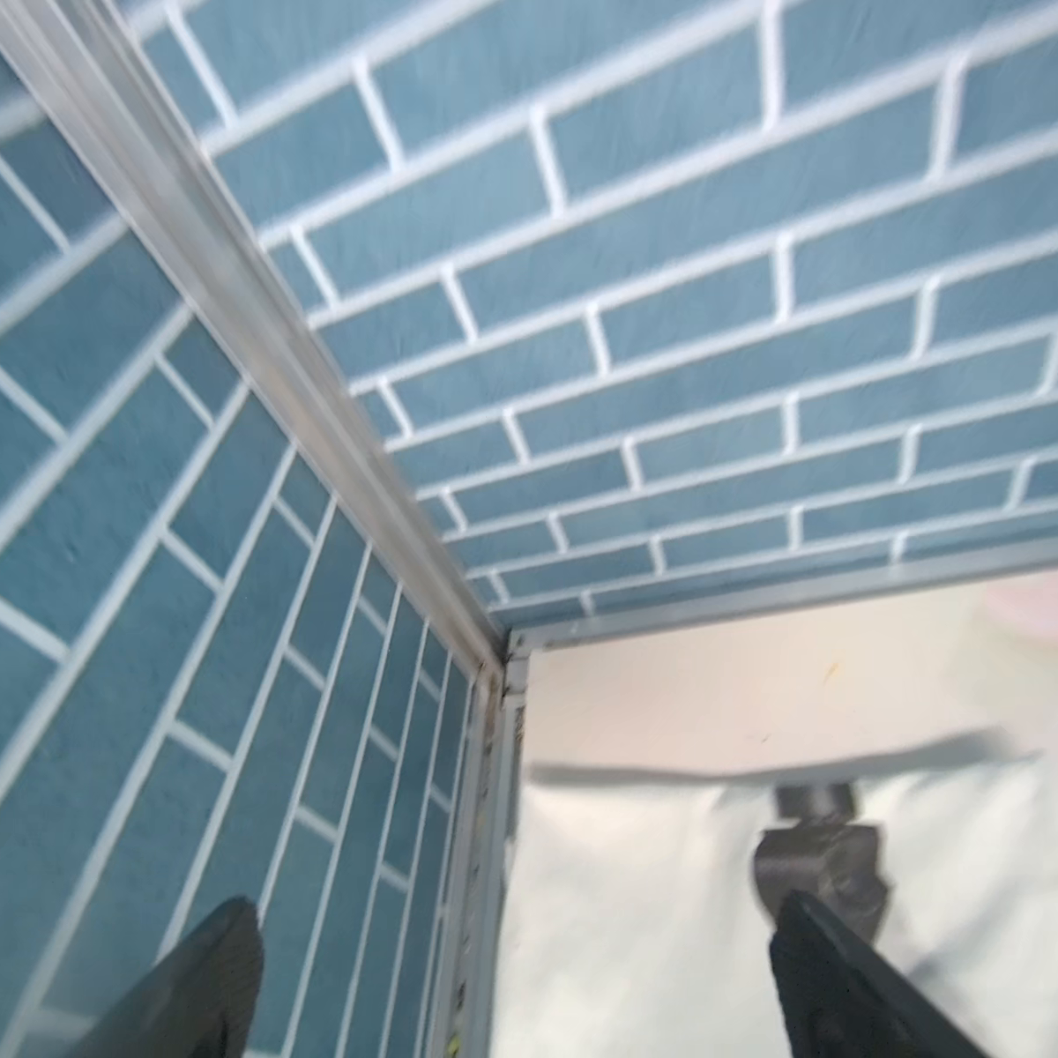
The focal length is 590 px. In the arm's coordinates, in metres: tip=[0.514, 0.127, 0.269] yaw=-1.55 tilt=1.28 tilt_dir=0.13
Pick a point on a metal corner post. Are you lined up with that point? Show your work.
Metal corner post: at (62, 41)
Going straight down, the gripper lands: below the picture
Offset right in the picture ≈ -0.133 m
Offset up in the picture ≈ 0.275 m
Picture right, in the arm's axes = (cos(yaw), sin(yaw)) = (cos(-1.55), sin(-1.55)) = (0.021, -1.000)
Picture up, in the arm's axes = (-sin(yaw), cos(yaw)) = (1.000, 0.021)
Move = offset right * picture right + offset up * picture up = -0.133 * (0.021, -1.000) + 0.275 * (1.000, 0.021) = (0.272, 0.139) m
New position = tip + move = (0.514, 0.127) + (0.272, 0.139) = (0.786, 0.266) m
Distance to move = sqrt(0.272^2 + 0.139^2) = 0.305 m
Lined up (within 0.02 m)? 0.305 >= 0.02, so no
